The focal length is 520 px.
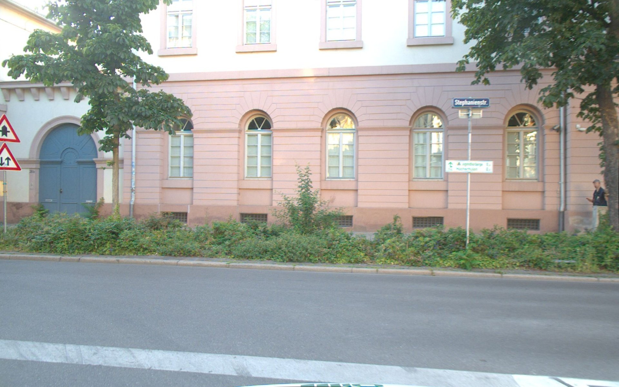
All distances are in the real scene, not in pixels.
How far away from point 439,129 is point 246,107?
22.6 feet

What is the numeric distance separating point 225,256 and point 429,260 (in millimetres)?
4691

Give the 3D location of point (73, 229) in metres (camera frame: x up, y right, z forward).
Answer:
(-0.95, -6.14, 13.25)

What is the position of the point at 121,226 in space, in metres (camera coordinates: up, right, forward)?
(-0.90, -5.04, 13.54)

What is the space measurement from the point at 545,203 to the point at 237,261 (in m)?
10.9

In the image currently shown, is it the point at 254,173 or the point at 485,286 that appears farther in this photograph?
the point at 254,173

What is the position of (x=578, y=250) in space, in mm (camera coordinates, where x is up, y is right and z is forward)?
(-1253, 5799, 11447)

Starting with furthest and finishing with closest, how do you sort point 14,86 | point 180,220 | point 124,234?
point 14,86 > point 180,220 > point 124,234

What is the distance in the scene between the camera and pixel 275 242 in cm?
1235

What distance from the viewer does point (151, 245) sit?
12878mm

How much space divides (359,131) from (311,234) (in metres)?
6.63

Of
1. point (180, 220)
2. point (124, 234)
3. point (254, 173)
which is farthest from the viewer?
point (254, 173)

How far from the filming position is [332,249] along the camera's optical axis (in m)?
11.9

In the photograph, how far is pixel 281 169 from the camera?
736 inches

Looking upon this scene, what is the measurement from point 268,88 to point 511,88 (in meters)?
8.33

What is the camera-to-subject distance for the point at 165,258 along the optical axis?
39.6 feet

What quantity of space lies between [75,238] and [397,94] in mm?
10959

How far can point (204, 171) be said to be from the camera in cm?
1923

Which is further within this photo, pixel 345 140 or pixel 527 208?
pixel 345 140

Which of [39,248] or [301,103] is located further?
[301,103]

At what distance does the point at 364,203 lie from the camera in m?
18.1

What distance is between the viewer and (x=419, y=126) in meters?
18.2

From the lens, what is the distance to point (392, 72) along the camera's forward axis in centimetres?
1792
